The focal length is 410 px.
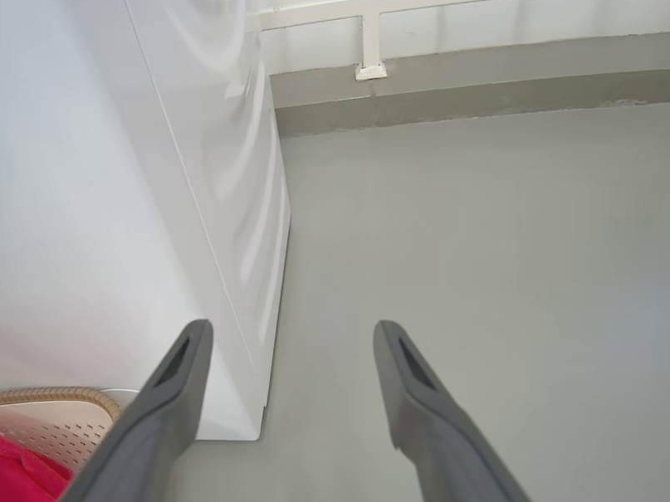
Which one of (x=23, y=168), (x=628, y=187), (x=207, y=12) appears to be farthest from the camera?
(x=628, y=187)

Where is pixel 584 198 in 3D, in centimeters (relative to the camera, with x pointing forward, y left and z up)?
(73.3, -40.3, 8.2)

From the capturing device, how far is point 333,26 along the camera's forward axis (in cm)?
109.1

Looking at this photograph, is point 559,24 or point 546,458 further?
point 559,24

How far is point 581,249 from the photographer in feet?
2.095

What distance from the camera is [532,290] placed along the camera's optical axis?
0.581 m

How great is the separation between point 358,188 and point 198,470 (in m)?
0.578

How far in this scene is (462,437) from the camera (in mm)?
71

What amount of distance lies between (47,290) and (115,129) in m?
0.142

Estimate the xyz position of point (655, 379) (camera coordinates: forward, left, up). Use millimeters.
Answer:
(468, -348, -141)

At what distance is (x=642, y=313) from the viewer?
54.0 cm

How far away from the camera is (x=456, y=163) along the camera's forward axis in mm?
856

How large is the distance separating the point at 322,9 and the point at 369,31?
0.390 feet

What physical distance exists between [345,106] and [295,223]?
394mm

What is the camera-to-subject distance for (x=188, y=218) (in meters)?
0.258

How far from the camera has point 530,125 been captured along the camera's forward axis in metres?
0.951

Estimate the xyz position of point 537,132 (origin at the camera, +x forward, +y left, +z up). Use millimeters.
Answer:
(925, -410, 239)

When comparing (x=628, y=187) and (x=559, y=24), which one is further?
(x=559, y=24)

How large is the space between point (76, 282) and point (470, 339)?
0.446 meters

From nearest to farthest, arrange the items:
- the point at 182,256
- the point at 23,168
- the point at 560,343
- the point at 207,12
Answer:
the point at 23,168 → the point at 182,256 → the point at 207,12 → the point at 560,343

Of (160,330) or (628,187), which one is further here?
(628,187)

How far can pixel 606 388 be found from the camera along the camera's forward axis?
0.464m

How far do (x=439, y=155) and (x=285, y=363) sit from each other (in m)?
0.575
